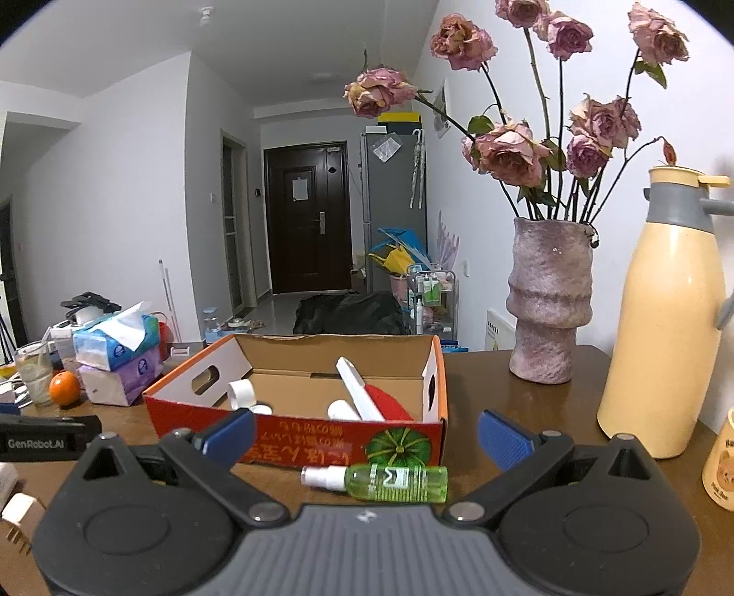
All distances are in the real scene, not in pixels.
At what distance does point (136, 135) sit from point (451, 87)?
2.569 m

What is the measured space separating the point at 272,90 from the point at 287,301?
2747 millimetres

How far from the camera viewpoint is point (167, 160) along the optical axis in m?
2.204

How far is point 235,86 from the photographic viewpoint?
2952mm

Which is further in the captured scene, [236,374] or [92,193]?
[92,193]

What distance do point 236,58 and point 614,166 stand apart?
10.955 ft

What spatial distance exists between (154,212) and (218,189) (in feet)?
2.806

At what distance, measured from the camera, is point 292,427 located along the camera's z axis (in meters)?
0.296

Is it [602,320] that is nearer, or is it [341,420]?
[341,420]

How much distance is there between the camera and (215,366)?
466 mm

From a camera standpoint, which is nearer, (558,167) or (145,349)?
(558,167)

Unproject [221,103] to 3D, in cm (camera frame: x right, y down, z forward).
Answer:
(-155.2, -239.3, 276.4)

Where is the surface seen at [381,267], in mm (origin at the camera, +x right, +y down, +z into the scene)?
(108, -548, 2937)

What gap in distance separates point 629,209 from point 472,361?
47.1 cm

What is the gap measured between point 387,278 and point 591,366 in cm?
246.2

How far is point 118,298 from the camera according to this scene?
250.1 centimetres

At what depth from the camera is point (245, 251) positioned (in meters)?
3.837

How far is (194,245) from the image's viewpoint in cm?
258.2

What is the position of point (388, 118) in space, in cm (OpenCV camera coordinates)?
(17.8, -196.3, 271.6)

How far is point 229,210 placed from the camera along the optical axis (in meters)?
3.452

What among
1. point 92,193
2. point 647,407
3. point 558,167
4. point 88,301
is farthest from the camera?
point 92,193

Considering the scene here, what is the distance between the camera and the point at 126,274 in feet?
8.030

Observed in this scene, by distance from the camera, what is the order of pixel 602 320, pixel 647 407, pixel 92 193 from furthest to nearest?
pixel 92 193 > pixel 602 320 > pixel 647 407
